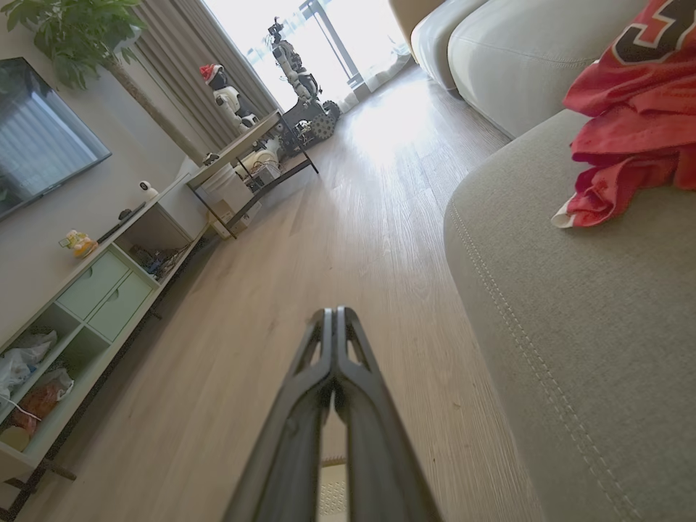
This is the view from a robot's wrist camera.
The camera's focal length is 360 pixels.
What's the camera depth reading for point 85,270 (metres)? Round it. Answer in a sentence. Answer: The depth is 1.6 m.
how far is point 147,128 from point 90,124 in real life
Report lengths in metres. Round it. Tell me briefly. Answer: Close to 0.5 m.
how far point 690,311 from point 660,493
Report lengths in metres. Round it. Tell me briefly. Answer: Around 0.1 m, point to point.
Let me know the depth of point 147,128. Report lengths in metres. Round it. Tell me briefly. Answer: Roughly 2.8 m.
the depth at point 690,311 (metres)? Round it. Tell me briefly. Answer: 0.2 m, roughly.
